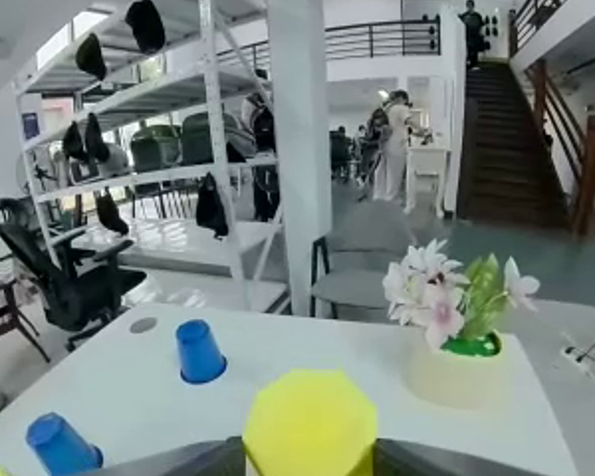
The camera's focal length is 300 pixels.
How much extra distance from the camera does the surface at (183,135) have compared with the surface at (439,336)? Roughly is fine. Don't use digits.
Forty-seven inches
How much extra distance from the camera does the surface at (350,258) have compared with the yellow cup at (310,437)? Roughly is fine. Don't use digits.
Sixty-three inches
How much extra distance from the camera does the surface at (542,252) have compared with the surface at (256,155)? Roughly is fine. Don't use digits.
Nineteen inches
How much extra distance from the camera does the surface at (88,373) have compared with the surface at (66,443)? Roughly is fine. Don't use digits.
Eight inches
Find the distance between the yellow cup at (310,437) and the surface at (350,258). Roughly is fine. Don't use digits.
Sixty-four inches
